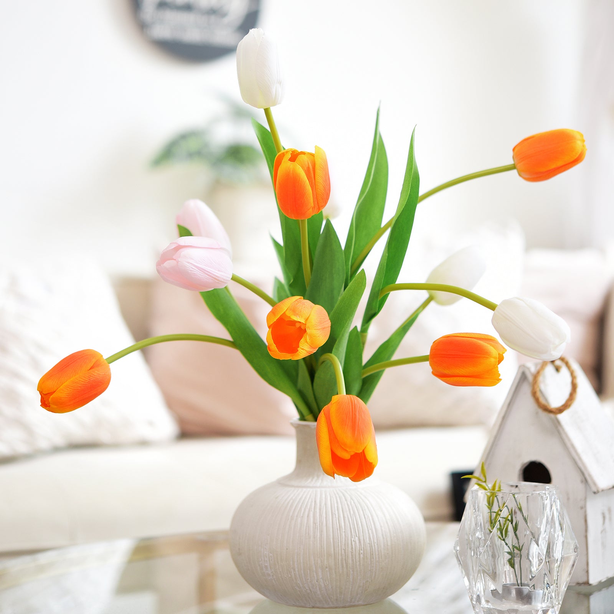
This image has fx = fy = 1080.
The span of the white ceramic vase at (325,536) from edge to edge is 15 cm.
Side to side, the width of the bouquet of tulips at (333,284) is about 38 cm.
